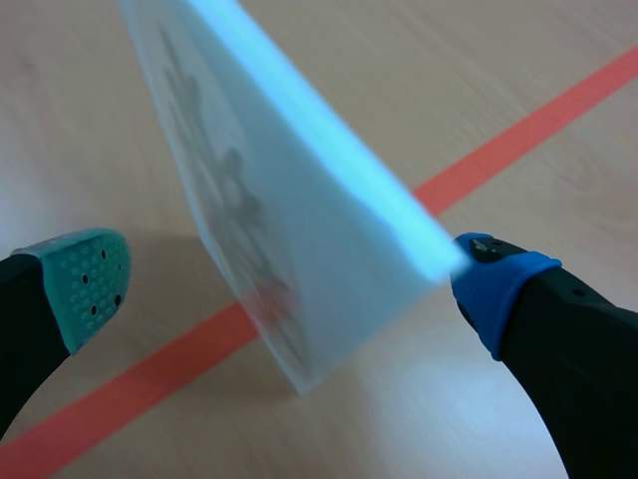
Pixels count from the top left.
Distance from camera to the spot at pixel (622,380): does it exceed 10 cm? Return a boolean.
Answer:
false
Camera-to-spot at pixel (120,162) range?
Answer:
about 21.8 cm
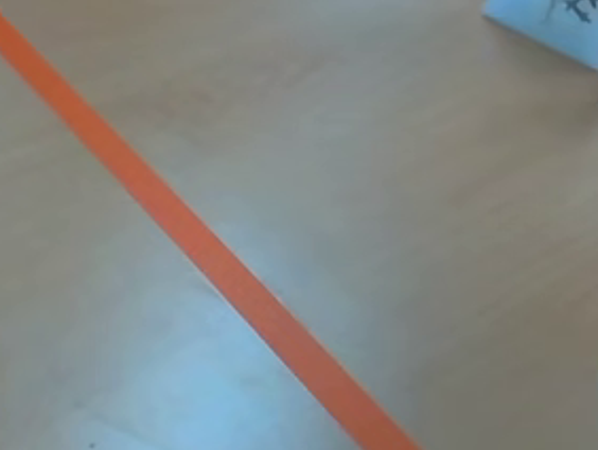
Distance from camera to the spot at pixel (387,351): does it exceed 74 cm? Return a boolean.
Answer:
false
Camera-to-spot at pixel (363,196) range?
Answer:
about 45.2 cm
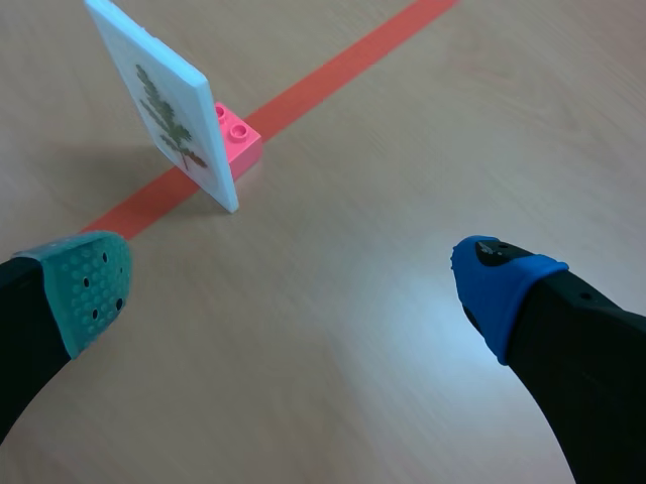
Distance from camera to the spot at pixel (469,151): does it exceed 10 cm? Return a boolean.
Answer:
true
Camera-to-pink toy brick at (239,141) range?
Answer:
about 21.2 cm
